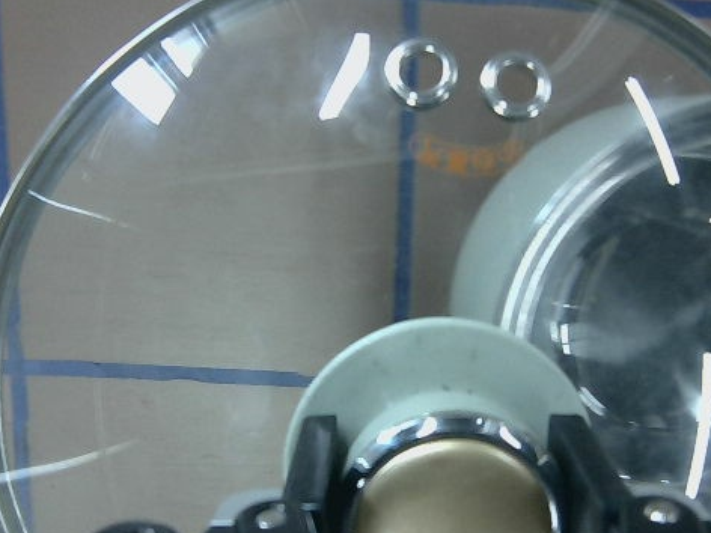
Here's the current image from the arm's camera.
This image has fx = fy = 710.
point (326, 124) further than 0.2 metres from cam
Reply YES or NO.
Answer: YES.
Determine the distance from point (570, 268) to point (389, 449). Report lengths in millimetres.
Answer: 144 millimetres.
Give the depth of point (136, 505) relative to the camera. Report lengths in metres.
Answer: 0.445 metres.
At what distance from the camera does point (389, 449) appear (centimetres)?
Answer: 12.9 centimetres.
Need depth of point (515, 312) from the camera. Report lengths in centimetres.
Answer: 25.8 centimetres.
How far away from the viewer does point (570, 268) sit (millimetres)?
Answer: 250 millimetres.
